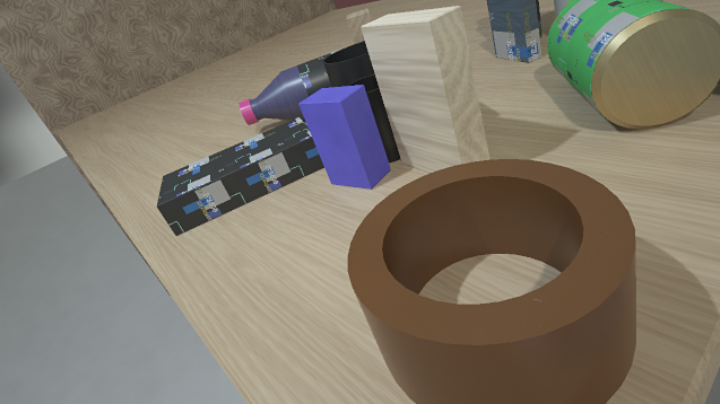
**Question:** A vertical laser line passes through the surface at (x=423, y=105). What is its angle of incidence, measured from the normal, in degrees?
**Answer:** 90

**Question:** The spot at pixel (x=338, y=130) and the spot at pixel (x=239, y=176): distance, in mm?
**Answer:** 106

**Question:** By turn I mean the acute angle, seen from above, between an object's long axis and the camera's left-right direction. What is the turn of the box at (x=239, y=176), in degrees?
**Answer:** 21

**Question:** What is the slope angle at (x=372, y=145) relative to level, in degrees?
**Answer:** 90

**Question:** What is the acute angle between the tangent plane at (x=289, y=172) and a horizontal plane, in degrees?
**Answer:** 90

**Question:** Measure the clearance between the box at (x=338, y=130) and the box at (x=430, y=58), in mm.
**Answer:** 12

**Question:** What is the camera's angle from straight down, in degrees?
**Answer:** 59

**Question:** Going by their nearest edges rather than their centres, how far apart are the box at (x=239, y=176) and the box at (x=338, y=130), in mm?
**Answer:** 26

